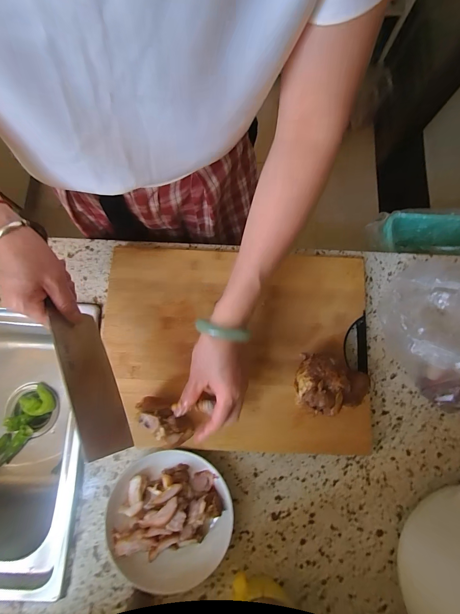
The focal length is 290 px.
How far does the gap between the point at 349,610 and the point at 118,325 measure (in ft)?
1.659

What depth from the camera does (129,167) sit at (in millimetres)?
284

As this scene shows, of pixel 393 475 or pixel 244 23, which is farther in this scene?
pixel 393 475

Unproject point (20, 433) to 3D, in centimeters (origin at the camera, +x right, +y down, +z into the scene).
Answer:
(-43.1, 26.0, 59.2)

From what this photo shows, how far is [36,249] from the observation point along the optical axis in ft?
0.997

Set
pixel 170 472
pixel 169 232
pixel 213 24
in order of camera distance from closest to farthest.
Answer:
pixel 213 24, pixel 170 472, pixel 169 232

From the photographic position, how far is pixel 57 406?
63.0cm

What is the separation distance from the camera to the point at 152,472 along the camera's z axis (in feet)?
1.339

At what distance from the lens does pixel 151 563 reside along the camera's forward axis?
380 millimetres

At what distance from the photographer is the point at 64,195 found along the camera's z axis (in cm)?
40.3

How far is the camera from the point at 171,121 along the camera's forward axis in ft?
0.809

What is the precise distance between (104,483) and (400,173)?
5.305 ft

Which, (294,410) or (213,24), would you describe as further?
(294,410)

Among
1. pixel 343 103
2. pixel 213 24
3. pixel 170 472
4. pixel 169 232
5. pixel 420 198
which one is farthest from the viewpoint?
pixel 420 198

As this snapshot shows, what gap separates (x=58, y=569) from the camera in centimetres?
38.6

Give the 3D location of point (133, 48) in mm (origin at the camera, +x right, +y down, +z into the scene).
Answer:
(-61, -162, 181)

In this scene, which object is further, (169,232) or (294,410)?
(169,232)

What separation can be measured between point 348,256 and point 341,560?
444mm

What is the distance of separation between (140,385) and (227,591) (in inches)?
11.80

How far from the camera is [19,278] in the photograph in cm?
29.6

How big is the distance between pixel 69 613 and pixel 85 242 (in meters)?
0.519

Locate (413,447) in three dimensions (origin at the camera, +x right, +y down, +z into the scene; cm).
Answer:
(27.4, 20.9, 43.0)

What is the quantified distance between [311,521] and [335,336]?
263 millimetres
